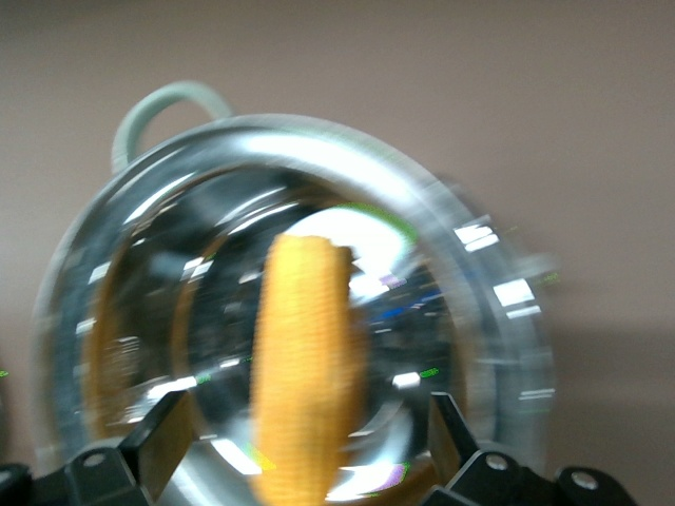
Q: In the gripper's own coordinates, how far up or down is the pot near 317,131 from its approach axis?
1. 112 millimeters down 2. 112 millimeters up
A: 2
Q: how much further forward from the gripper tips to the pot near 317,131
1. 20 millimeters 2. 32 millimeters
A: 2
